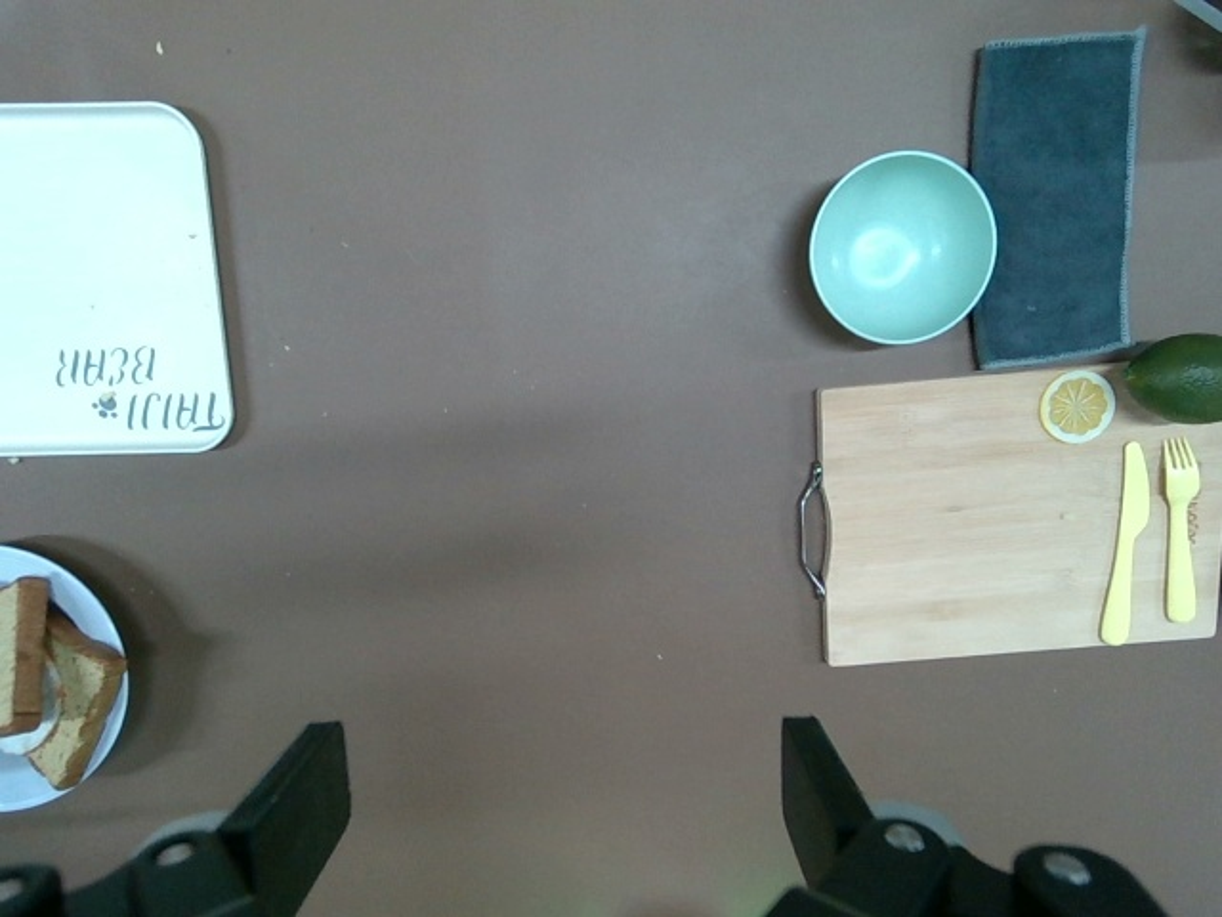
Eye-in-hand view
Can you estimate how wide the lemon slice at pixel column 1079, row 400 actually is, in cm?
My estimate is 5.8 cm.
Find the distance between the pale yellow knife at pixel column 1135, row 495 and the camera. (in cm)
Close to 59.2 cm.
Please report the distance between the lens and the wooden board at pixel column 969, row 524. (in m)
The depth is 0.598 m.
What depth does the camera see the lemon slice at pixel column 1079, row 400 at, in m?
The depth is 0.576 m.
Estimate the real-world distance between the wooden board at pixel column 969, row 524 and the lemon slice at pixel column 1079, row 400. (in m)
That's roughly 0.128 m.
